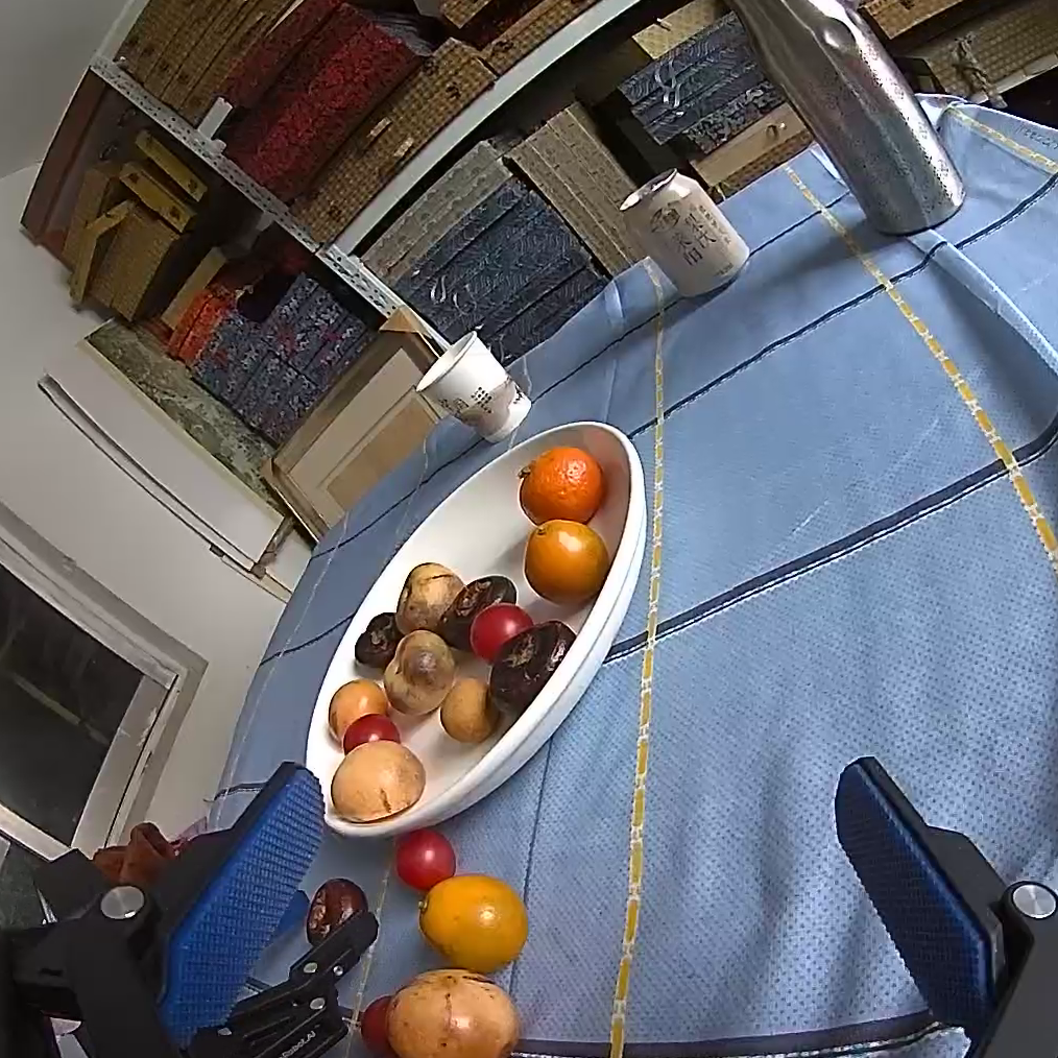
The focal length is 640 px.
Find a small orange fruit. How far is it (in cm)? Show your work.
Location: (563, 484)
Edges: (521, 485), (604, 485)
Apparent size = 604 - 521 = 83 px
Real size ~ 4.3 cm
Distance = focal length * real size / apparent size = 640 * 4.3 / 83 = 33.2 cm
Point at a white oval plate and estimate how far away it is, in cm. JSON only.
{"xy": [476, 531], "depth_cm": 42.2}
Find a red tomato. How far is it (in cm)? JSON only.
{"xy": [424, 857], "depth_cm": 24.8}
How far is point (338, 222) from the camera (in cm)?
117.2
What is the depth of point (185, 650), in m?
1.334
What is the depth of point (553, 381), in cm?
55.4
